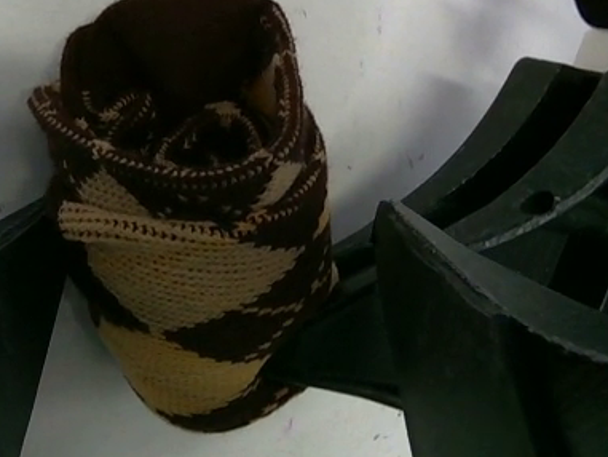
1. Can you confirm the jaws are lined up with the dark brown patterned sock @ [174, 117] to within 48 millimeters? Reply YES or NO.
YES
2. If the hand keeps moving straight where it points, how far until the fingertips are level with the dark brown patterned sock @ [174, 117]?
about 13 millimeters
